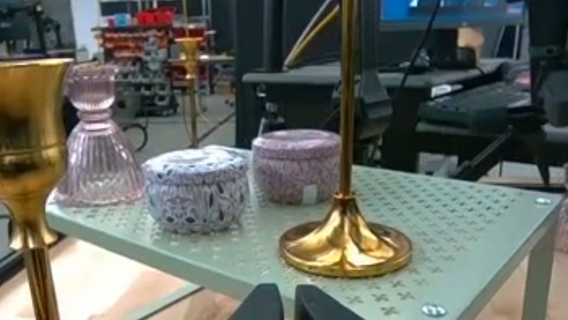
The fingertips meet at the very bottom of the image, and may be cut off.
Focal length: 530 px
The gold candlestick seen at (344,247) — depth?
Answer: 25 centimetres from the camera.
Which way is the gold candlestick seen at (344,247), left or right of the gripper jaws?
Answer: It's right for the gold candlestick seen at (344,247).
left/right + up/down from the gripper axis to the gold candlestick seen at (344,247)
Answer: Go 4 centimetres to the right and 4 centimetres down.
